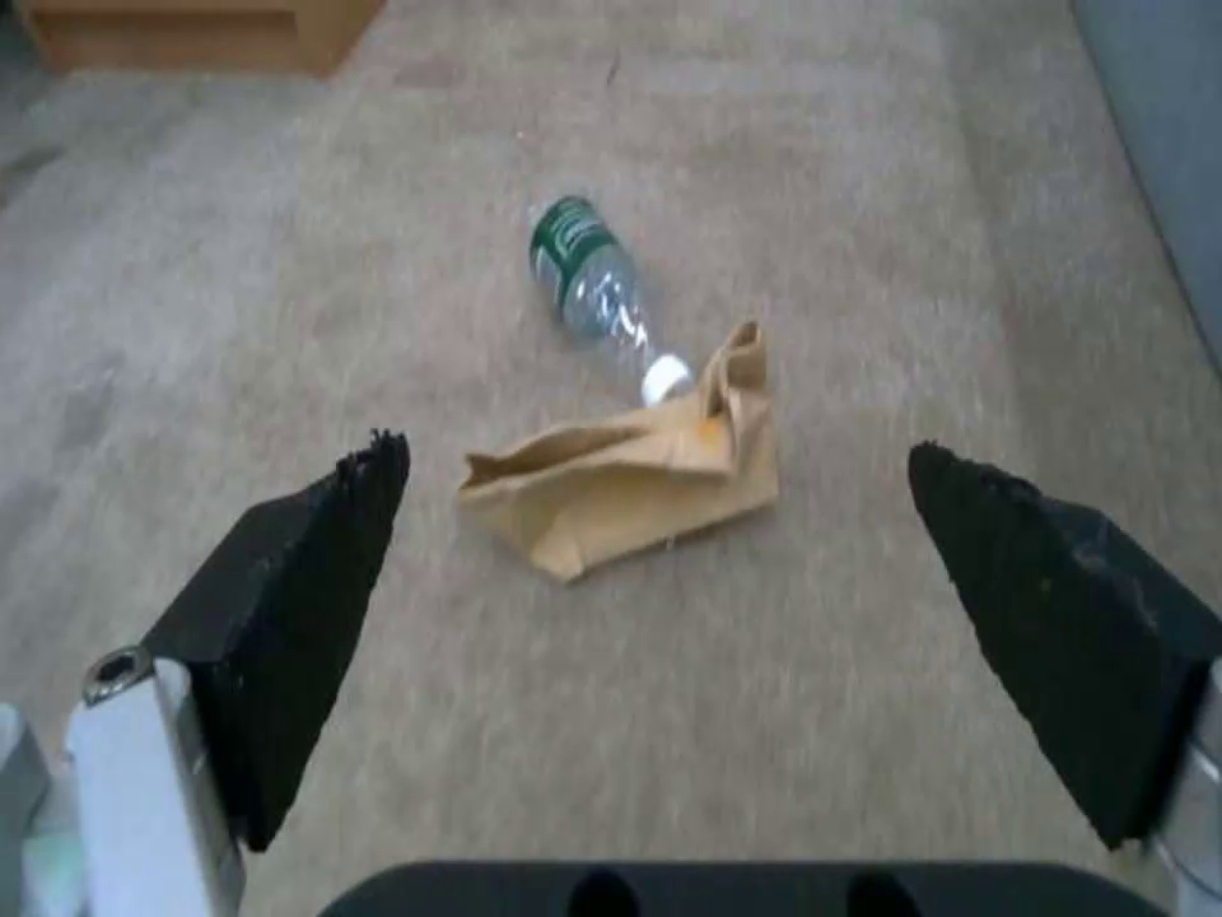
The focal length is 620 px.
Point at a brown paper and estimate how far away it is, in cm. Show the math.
Location: (579, 498)
Edges: (500, 536), (769, 408)
Size in the image = sqrt((769 - 500)**2 + (536 - 408)**2) = 298 px
Physical size ~ 15.5 cm
Depth = focal length * physical size / size in the image = 620 * 15.5 / 298 = 32.2 cm
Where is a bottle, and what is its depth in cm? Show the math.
Location: (587, 271)
Edges: (569, 328), (636, 287)
Size in the image = sqrt((636 - 569)**2 + (328 - 287)**2) = 79 px
Physical size ~ 5.1 cm
Depth = focal length * physical size / size in the image = 620 * 5.1 / 79 = 40.0 cm
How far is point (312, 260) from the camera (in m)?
0.544
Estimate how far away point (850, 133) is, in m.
0.558
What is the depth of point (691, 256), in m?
0.493
